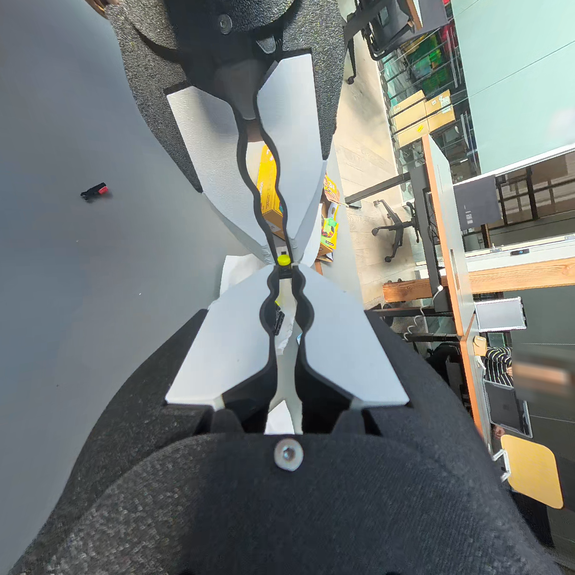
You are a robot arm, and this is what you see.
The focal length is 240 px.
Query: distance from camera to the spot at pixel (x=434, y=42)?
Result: 123.4 in.
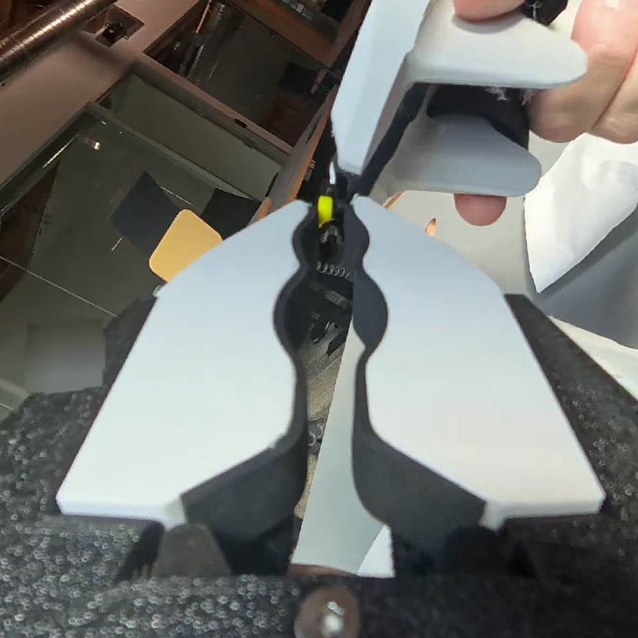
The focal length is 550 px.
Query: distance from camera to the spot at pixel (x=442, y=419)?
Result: 3.0 in.
